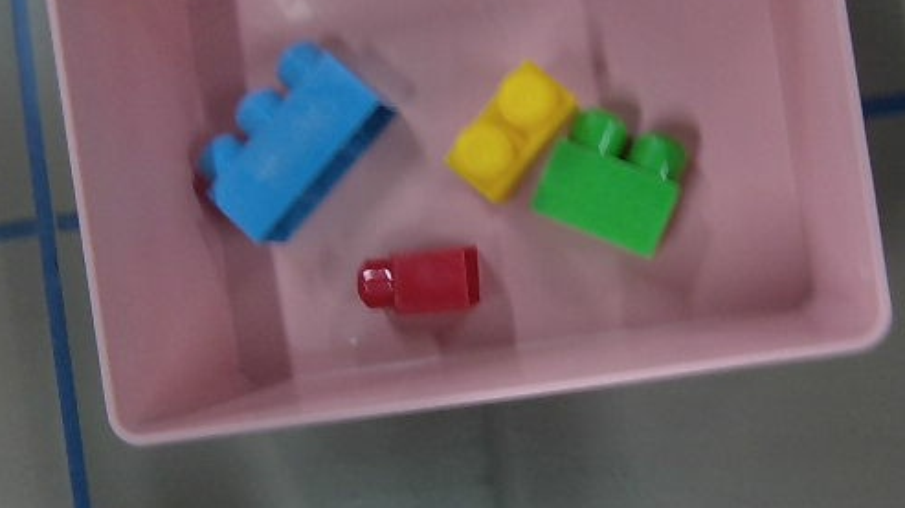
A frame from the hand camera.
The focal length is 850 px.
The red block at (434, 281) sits 16 inches from the camera.
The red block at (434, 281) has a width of 1 inch.
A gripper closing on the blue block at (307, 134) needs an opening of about 2 inches.
